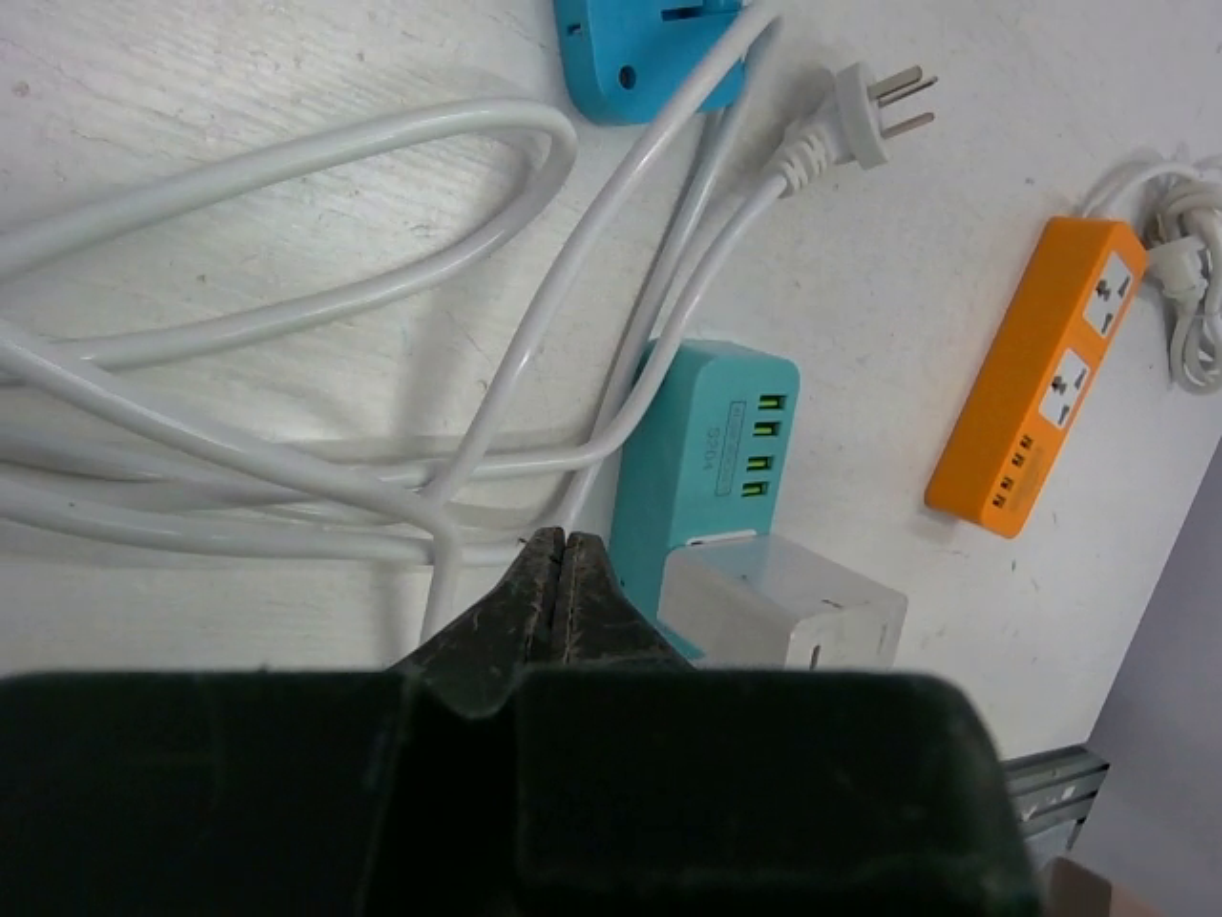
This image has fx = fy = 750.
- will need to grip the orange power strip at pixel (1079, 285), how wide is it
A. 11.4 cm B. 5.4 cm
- B
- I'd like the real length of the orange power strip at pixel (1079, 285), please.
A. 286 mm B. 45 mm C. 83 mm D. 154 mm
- D
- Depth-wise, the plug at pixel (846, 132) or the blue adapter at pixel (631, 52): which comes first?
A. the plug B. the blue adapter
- B
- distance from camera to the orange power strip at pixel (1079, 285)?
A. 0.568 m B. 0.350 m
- B
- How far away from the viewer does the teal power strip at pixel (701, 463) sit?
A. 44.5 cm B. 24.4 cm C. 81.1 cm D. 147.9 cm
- B
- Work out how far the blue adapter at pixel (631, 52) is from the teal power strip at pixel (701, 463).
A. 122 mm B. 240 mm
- A
